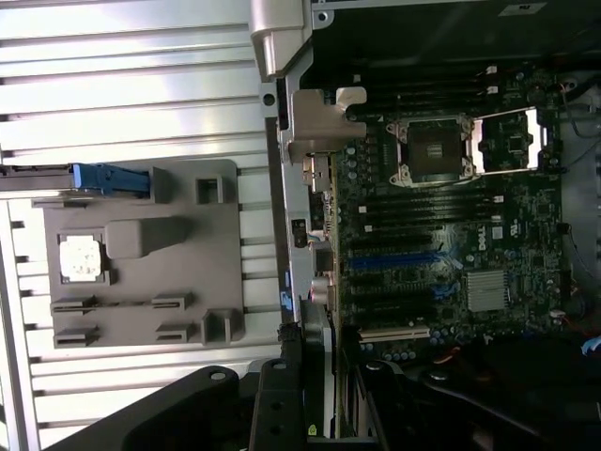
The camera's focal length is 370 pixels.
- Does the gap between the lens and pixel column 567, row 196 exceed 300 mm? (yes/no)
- yes
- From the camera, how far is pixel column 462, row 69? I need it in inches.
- 15.4 in
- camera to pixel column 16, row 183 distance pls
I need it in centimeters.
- 26.3 cm
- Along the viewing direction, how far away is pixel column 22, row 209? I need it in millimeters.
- 416 mm
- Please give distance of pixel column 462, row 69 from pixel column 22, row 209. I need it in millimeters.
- 512 mm
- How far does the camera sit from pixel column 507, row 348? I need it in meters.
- 0.385 m
